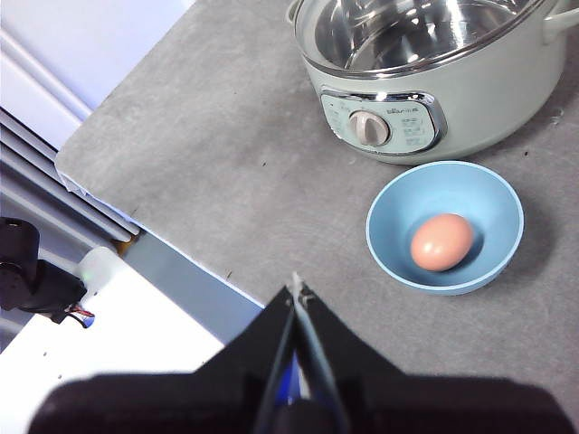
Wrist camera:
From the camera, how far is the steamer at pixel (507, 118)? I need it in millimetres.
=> 362
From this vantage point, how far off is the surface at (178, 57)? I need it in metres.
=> 0.798
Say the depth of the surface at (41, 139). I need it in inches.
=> 55.0
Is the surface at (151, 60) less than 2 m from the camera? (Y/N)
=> Y
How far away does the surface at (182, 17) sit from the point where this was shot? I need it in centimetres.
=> 89.2
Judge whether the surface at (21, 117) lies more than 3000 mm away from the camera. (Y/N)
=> N
